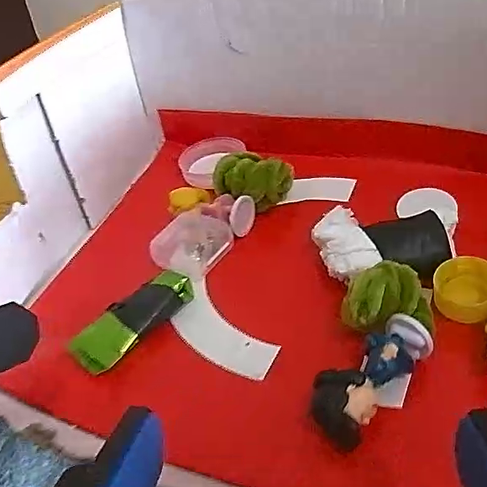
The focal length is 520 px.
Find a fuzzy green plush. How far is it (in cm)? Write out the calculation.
Location: (386, 290)
Opposite edges: (346, 295), (423, 297)
Size in pixels = √((423 - 346)² + (297 - 295)²) = 77 px
Real size ≈ 3.0 cm
Depth = focal length · real size / size in pixels = 520 · 3.0 / 77 = 20.3 cm
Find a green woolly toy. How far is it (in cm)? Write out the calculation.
Location: (242, 172)
Opposite edges: (217, 163), (287, 193)
Size in pixels = √((287 - 217)² + (193 - 163)²) = 76 px
Real size ≈ 4.1 cm
Depth = focal length · real size / size in pixels = 520 · 4.1 / 76 = 28.1 cm
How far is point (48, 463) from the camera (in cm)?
19.0
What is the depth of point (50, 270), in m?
0.264
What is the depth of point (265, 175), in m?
0.263
